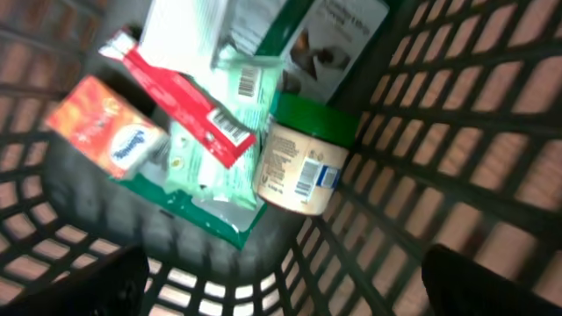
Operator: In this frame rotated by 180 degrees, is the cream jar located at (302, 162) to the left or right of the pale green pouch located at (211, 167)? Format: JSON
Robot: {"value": "left"}
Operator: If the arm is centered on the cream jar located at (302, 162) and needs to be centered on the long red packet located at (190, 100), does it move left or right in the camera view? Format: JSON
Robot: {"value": "left"}
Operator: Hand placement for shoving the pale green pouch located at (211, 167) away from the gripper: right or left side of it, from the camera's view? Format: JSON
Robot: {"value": "right"}
